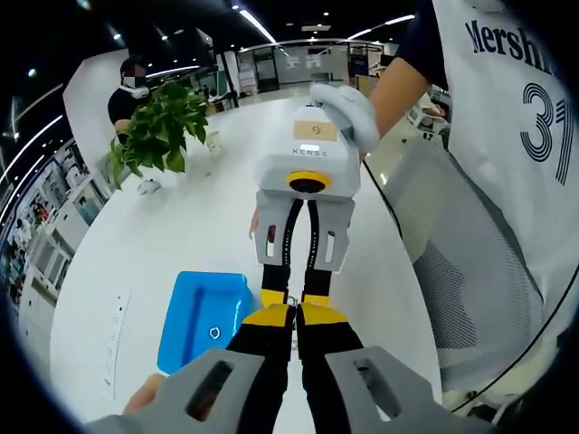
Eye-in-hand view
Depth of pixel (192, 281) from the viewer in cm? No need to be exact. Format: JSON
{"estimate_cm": 27}

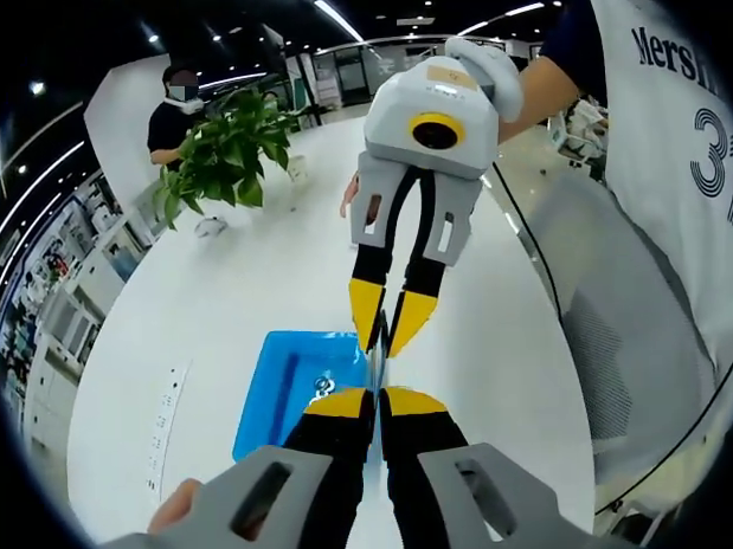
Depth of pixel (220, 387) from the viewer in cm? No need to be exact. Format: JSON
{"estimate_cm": 29}

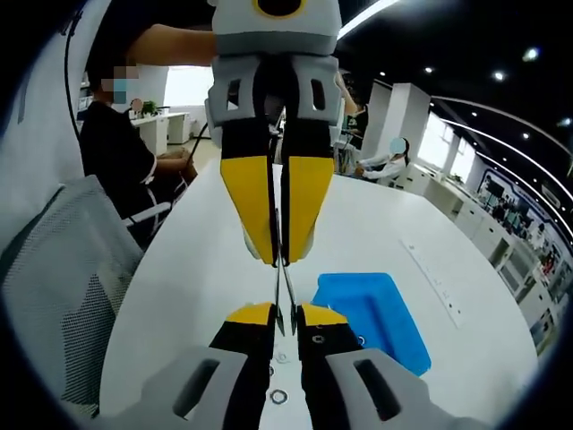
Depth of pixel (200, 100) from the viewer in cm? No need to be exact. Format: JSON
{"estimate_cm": 352}

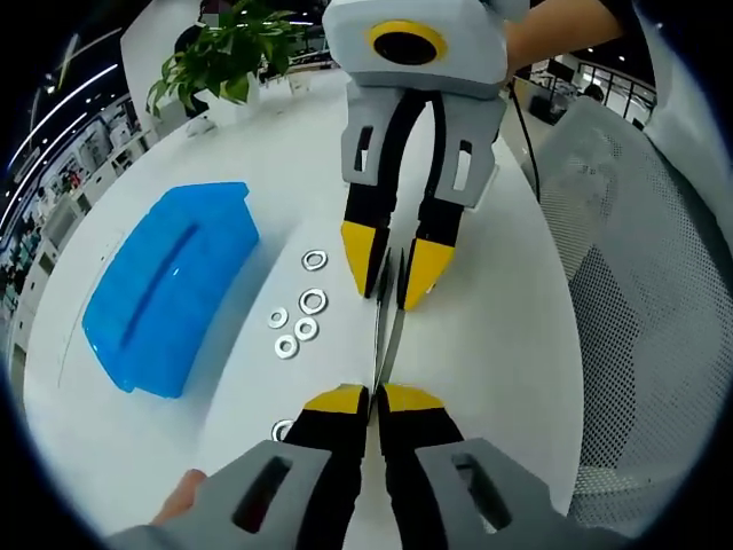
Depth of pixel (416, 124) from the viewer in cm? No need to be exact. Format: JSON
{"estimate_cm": 35}

